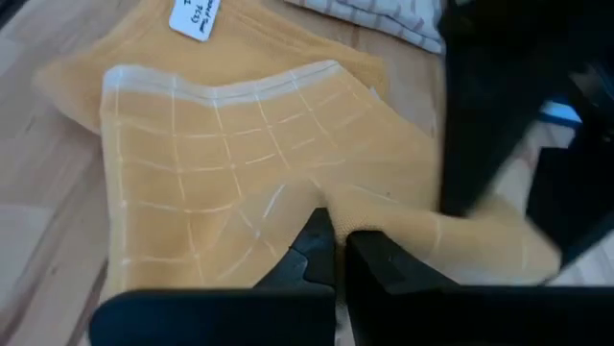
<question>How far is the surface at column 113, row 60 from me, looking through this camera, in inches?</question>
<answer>9.8in or so.</answer>
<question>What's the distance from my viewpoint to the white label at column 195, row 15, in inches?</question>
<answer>Roughly 11.3in.</answer>
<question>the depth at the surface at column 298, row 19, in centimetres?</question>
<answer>Its depth is about 35.9cm.</answer>
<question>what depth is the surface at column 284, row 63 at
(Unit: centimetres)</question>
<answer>30.1cm or so.</answer>
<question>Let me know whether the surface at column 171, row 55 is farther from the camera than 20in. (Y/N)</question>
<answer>N</answer>
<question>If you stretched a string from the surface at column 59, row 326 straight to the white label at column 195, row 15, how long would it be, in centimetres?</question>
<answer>Somewhere around 26.2cm.</answer>
